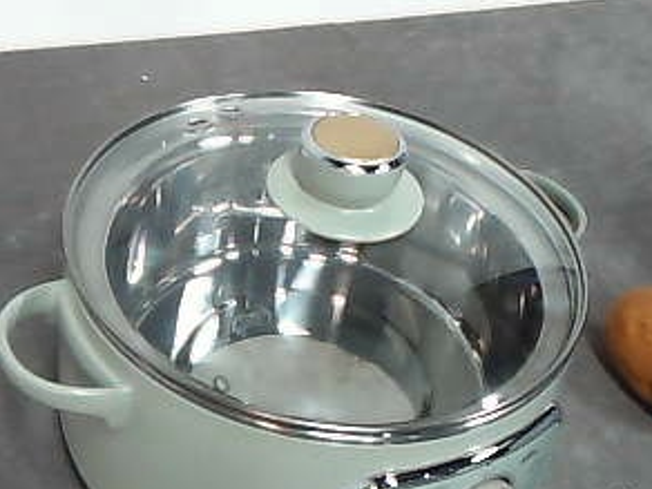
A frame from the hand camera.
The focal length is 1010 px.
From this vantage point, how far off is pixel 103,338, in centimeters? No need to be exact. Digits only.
40
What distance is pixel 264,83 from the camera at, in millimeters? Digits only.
820
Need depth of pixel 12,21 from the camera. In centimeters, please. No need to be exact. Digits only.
80
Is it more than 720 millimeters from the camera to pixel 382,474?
no
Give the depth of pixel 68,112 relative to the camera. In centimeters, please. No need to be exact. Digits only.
75
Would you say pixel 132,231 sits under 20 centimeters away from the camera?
no
